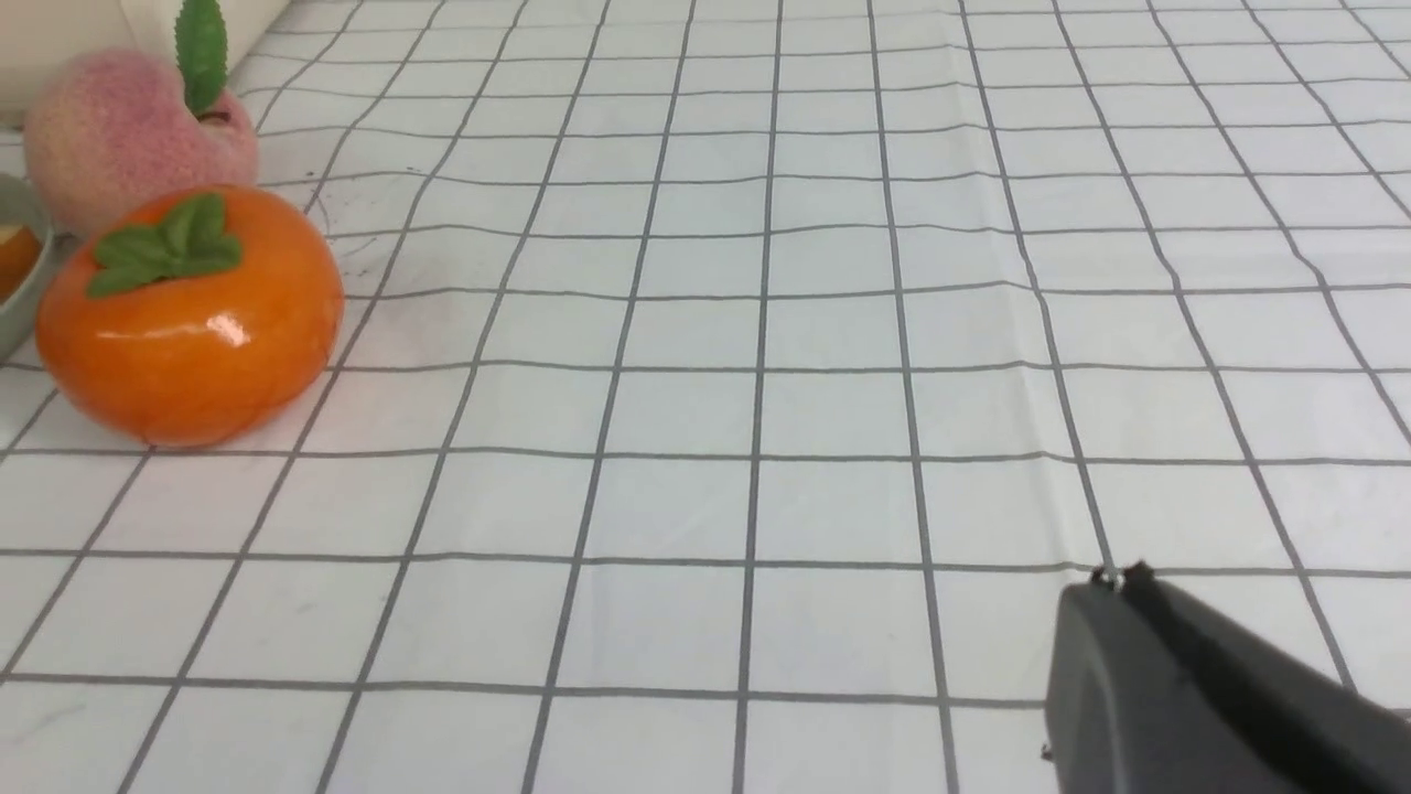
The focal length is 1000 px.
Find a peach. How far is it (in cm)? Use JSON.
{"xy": [119, 147], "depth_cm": 34.7}
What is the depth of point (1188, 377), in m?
0.314
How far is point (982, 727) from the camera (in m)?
0.232
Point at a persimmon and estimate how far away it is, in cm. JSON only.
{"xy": [189, 321], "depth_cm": 28.0}
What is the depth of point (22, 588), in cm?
28.1
